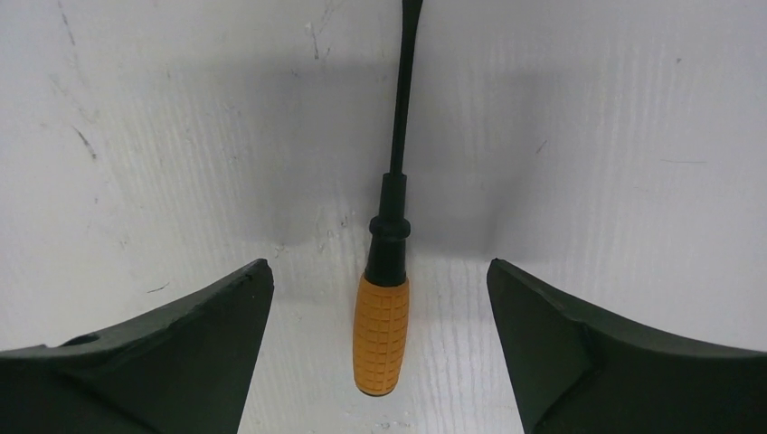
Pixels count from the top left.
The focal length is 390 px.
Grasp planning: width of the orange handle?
0.021 m.
